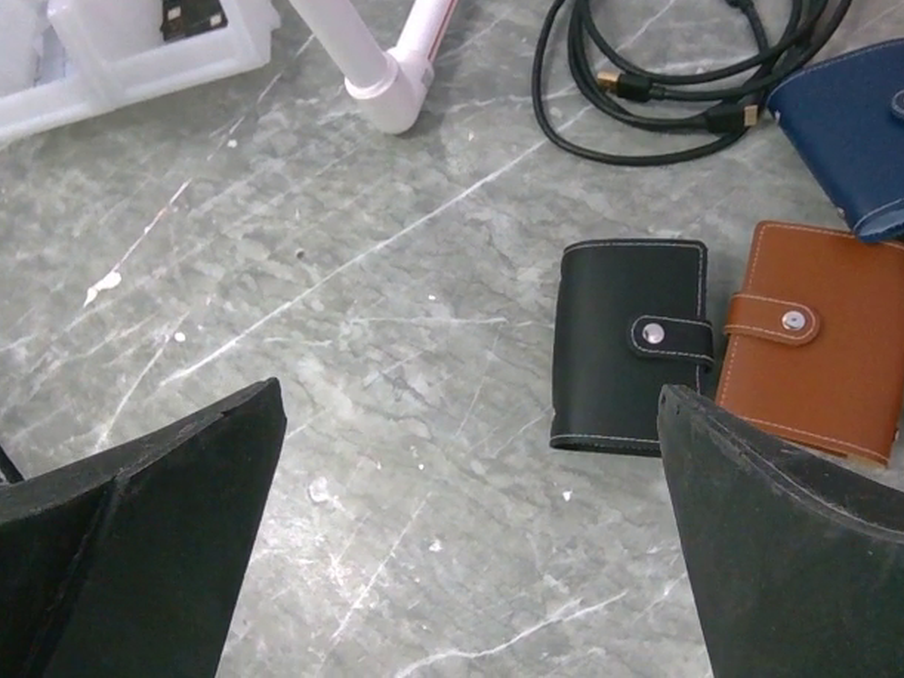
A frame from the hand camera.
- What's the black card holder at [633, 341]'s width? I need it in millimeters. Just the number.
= 75
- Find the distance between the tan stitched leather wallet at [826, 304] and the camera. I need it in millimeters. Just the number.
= 295
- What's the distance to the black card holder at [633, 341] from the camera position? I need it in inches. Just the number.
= 11.8
